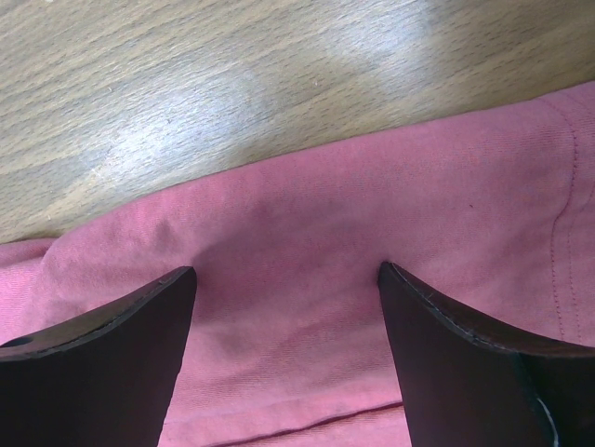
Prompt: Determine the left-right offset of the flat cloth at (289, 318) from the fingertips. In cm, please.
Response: right by 0.1 cm

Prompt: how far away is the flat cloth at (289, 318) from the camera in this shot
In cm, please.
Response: around 15.5 cm

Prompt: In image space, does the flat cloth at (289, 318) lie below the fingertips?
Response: yes

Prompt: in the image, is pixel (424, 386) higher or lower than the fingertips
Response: lower

